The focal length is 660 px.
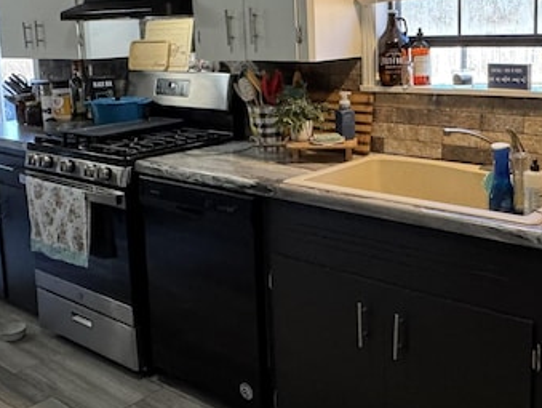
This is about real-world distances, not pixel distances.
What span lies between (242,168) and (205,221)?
0.23m

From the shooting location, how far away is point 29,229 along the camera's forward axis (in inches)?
130

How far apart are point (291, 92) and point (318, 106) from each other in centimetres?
12

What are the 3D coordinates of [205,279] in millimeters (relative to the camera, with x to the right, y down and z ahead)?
(-233, 266, 2465)

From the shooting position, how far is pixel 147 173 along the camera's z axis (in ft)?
8.41

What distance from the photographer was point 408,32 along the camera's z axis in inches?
100

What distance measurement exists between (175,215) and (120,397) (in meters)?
0.80

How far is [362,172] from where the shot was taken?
8.08ft

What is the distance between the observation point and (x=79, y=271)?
117 inches

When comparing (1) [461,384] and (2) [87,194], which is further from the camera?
(2) [87,194]

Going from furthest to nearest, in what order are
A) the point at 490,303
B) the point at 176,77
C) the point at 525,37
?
1. the point at 176,77
2. the point at 525,37
3. the point at 490,303

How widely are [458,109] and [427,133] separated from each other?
0.52 feet

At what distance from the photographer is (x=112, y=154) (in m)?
2.68

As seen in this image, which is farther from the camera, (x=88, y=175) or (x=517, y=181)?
(x=88, y=175)

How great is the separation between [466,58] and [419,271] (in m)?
1.01

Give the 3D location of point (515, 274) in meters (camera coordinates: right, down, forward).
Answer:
(0.62, 0.18, 1.66)

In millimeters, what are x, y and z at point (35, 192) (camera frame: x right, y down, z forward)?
(-1032, -58, 3015)

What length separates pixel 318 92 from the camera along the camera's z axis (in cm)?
277

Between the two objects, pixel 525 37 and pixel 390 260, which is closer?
pixel 390 260

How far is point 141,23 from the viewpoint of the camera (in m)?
3.35

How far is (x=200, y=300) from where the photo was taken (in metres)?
2.51

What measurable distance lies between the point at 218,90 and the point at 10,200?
1207 mm

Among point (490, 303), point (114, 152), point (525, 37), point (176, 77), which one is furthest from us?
point (176, 77)
